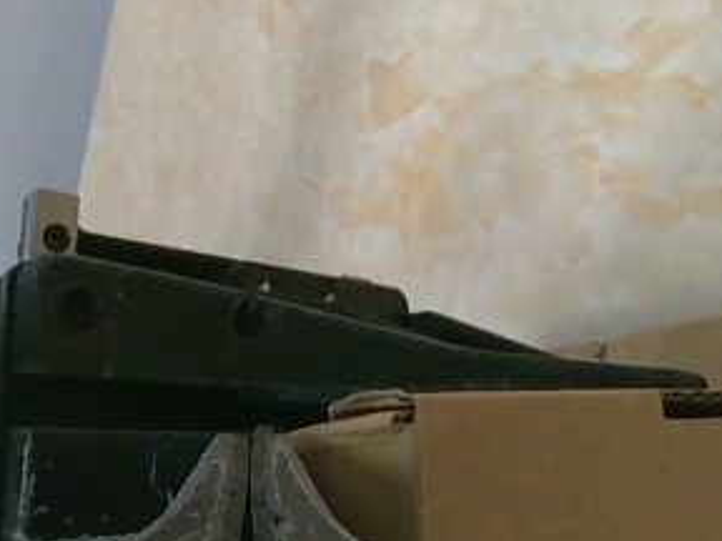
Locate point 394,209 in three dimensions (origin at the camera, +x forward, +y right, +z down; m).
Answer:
(0.385, 0.013, -0.023)

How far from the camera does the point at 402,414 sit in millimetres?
135

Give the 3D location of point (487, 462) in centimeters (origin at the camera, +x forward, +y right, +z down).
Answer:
(13.4, 1.7, 2.6)

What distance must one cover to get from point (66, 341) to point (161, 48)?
0.441 meters

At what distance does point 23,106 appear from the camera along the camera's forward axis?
0.696m

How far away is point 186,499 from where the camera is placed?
0.366ft

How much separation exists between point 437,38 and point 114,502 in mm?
252

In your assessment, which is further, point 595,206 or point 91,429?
point 595,206

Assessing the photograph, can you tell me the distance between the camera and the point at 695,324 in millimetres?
274

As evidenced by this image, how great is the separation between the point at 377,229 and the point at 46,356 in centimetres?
23.8

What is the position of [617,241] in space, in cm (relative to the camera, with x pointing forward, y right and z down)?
(29.7, 7.5, -0.8)

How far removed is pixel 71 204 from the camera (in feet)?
0.643

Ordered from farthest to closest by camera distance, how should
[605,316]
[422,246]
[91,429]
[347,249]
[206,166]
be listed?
[206,166] > [347,249] > [422,246] > [605,316] > [91,429]

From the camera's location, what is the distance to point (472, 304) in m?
0.345

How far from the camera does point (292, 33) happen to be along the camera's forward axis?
45.8cm

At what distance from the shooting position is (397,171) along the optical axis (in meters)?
0.385

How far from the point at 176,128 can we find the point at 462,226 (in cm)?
25.1

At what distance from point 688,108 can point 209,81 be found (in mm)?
301

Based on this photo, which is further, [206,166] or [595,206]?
[206,166]

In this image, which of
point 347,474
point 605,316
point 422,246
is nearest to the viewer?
point 347,474

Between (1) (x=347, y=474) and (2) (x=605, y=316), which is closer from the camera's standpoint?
(1) (x=347, y=474)

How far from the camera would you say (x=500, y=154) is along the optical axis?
1.117 ft
